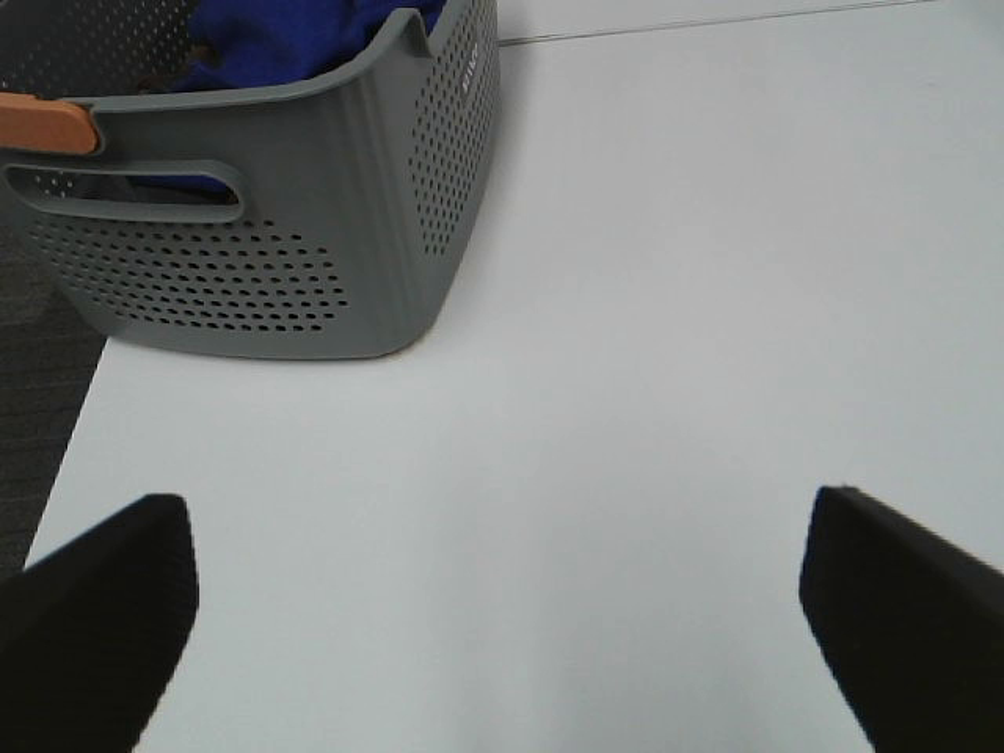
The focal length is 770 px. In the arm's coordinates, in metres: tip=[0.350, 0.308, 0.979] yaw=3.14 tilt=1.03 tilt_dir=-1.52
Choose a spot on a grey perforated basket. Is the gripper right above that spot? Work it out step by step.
Grey perforated basket: at (312, 237)
Spot straight below the gripper: below the image
Gap right in the image: about -0.100 m
Gap up in the image: about 0.227 m
Image right, in the arm's axes = (cos(yaw), sin(yaw)) = (cos(3.14), sin(3.14)) = (-1.000, 0.002)
Image up, in the arm's axes = (-sin(yaw), cos(yaw)) = (-0.002, -1.000)
Move = gap right * image right + gap up * image up = -0.100 * (-1.000, 0.002) + 0.227 * (-0.002, -1.000) = (0.100, -0.227) m
Goal = tip + move = (0.350, 0.308) + (0.100, -0.227) = (0.450, 0.081) m
Length of the move = sqrt(0.100^2 + (-0.227)^2) = 0.248 m
Lined up (within 0.02 m)? 0.248 >= 0.02, so no
